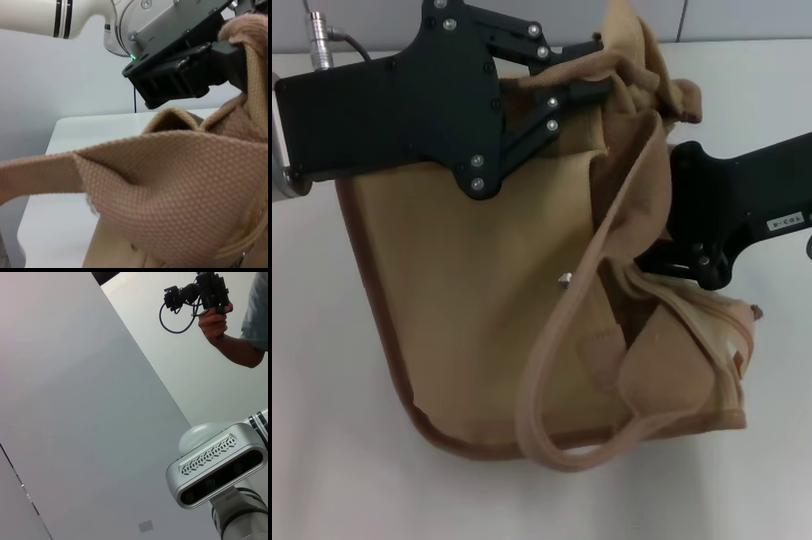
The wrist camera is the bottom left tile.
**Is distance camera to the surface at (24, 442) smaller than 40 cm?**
No.

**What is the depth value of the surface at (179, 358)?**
About 235.8 cm.

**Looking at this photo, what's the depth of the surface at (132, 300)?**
About 249.5 cm.

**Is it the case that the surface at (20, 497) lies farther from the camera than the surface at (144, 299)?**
No.

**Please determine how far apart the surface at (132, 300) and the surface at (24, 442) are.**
About 185.8 cm.

